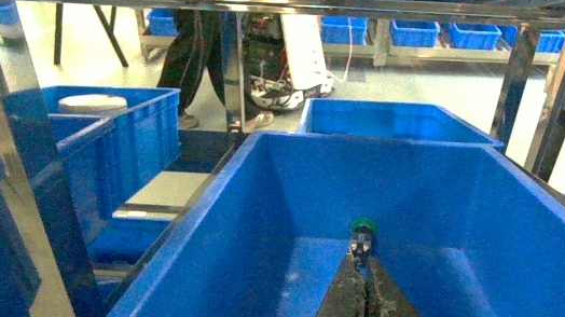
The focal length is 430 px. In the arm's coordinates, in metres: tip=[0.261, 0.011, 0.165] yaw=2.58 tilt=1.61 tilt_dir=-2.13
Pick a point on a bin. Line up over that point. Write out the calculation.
Bin: at (181, 263)
Going straight down, the gripper lands: below the picture
Offset right in the picture: about -0.107 m
Offset up in the picture: about 0.168 m
Picture right, in the arm's axes = (cos(yaw), sin(yaw)) = (cos(2.58), sin(2.58)) = (-0.846, 0.533)
Picture up, in the arm's axes = (-sin(yaw), cos(yaw)) = (-0.533, -0.846)
Move = offset right * picture right + offset up * picture up = -0.107 * (-0.846, 0.533) + 0.168 * (-0.533, -0.846) = (0.001, -0.199) m
Goal = tip + move = (0.261, 0.011) + (0.001, -0.199) = (0.262, -0.188) m
Length of the move = sqrt(0.001^2 + (-0.199)^2) = 0.199 m
Lined up before the move (within 0.02 m)? 0.199 >= 0.02, so no
